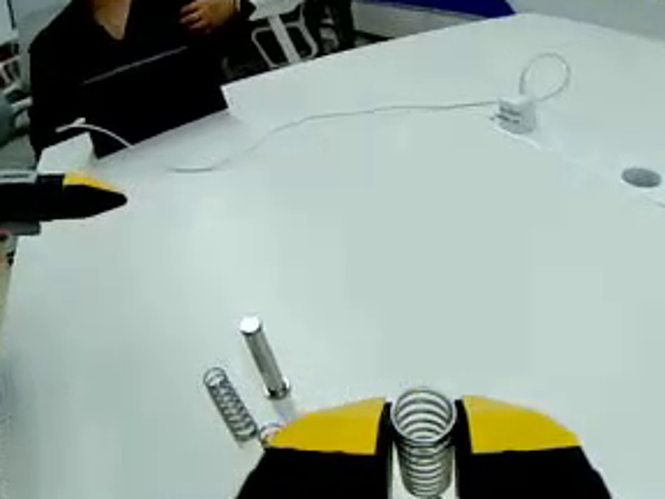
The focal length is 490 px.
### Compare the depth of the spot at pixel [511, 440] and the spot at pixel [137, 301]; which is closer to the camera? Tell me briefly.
The nearer one is the spot at pixel [511, 440].

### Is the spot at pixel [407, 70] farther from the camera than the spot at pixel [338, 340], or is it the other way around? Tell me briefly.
It's the spot at pixel [407, 70].

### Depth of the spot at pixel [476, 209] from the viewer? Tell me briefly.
I'd say 41 centimetres.

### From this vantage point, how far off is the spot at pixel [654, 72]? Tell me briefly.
64 centimetres.

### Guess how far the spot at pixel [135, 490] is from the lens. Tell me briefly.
24 centimetres or so.

